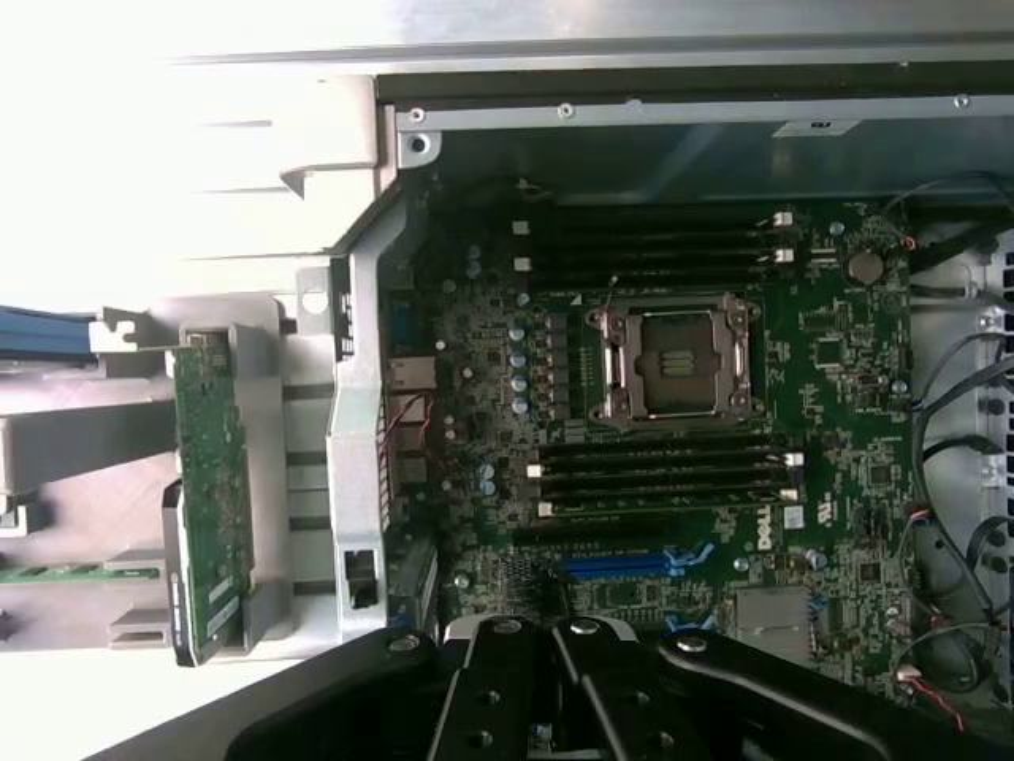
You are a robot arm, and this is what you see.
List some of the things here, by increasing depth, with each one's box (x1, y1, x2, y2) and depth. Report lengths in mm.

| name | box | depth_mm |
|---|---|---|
| blue plastic part | [0, 308, 92, 360] | 280 |
| green motherboard | [163, 331, 254, 666] | 310 |
| green circuit board | [0, 563, 160, 585] | 349 |
| blue plastic part | [562, 544, 715, 580] | 358 |
| green circuit board | [393, 203, 913, 693] | 358 |
| black cable | [909, 284, 968, 300] | 377 |
| black cable | [909, 212, 1014, 274] | 377 |
| black cable | [922, 434, 1004, 463] | 378 |

